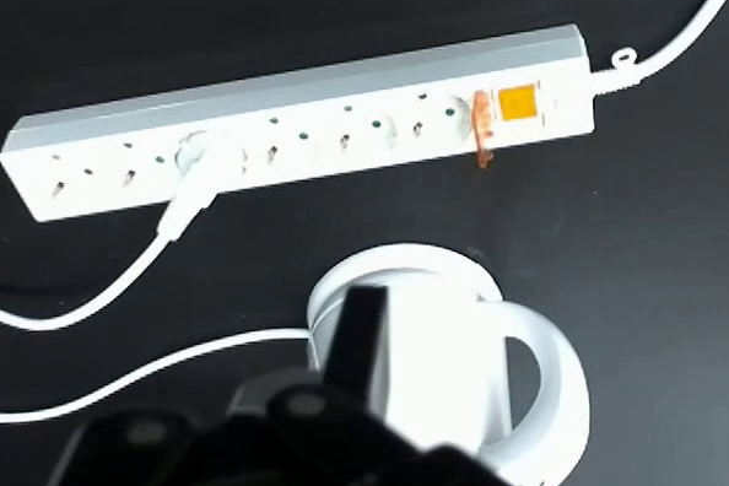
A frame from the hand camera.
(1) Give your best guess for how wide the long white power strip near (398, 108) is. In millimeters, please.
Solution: Roughly 59 millimeters.
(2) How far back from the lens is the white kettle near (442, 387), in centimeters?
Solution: Roughly 51.1 centimeters.
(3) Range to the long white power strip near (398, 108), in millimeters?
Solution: Roughly 493 millimeters.
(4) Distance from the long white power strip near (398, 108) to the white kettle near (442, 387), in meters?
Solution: Roughly 0.159 meters.
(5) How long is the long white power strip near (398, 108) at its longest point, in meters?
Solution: Roughly 0.323 meters.
